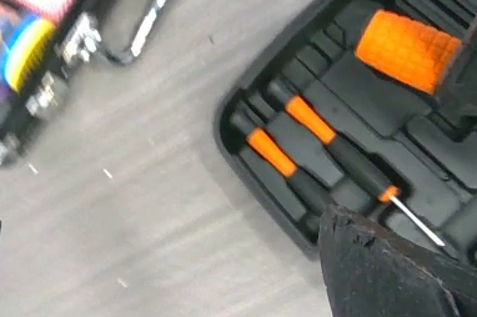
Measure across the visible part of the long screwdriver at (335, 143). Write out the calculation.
Physical size ≈ 13.1 cm
Opposite edges: (272, 80), (438, 246)
Size in pixels = √((438 - 272)² + (246 - 80)²) = 235 px
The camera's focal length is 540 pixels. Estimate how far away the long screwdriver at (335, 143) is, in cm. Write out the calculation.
Depth = focal length × physical size / size in pixels = 540 × 13.1 / 235 = 30.1 cm
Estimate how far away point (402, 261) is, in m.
0.098
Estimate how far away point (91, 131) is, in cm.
37.5
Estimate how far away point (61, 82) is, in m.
0.361
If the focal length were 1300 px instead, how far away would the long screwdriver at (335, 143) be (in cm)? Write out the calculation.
Depth = focal length × physical size / size in pixels = 1300 × 13.1 / 235 = 72.5 cm
